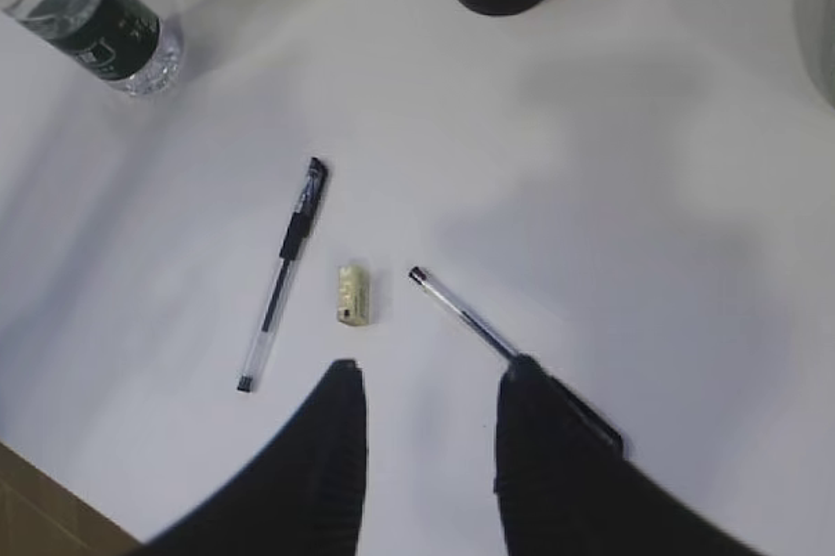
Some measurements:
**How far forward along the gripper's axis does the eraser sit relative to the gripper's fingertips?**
10 in

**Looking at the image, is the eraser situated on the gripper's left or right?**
Left

